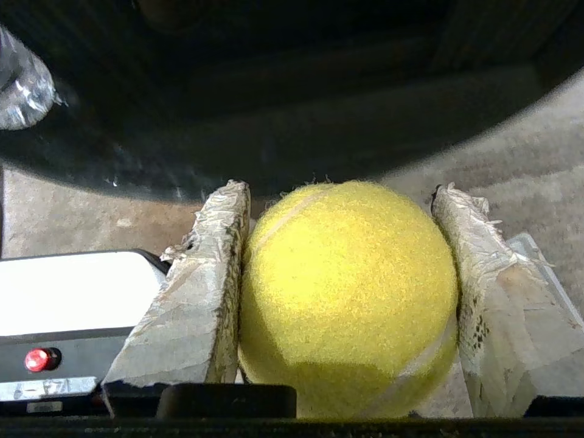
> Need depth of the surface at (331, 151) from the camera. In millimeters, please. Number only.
298
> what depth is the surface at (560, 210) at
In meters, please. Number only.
0.687
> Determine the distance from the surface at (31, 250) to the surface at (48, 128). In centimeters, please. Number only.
55.7
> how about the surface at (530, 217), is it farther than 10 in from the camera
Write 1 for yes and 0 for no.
1
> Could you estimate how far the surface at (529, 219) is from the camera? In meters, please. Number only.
0.689
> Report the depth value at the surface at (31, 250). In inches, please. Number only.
30.3
